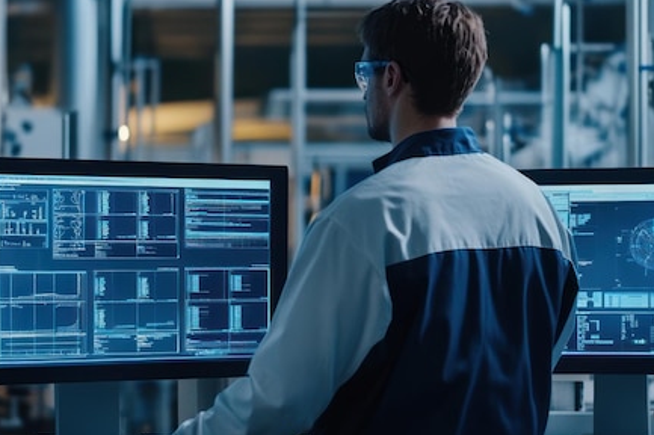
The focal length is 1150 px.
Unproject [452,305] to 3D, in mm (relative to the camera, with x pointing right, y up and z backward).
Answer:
(127, -90, -1170)

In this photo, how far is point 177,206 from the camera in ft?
5.58

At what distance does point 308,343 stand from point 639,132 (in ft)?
6.73

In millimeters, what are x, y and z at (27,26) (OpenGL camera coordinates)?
(-1969, 1258, -7507)

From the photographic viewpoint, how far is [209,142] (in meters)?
7.05

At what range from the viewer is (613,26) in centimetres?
752

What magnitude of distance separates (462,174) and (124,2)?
418 centimetres

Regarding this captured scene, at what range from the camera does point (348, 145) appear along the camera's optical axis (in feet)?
21.7

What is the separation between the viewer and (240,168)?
173cm

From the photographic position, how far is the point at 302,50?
5738mm

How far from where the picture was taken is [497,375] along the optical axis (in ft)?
3.95

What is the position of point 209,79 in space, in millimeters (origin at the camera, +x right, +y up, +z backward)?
(-830, 974, -8071)

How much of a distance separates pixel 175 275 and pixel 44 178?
239mm

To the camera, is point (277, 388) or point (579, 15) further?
point (579, 15)

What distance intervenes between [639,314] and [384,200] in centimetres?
78

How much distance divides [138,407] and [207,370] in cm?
446

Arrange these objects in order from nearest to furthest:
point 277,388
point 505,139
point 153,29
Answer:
point 277,388
point 505,139
point 153,29

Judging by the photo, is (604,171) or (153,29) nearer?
(604,171)

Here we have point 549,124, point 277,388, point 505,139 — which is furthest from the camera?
point 549,124

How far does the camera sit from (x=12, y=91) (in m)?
6.81

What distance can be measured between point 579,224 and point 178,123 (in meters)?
6.25

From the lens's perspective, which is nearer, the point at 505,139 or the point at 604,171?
the point at 604,171

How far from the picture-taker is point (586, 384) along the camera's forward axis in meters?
2.11
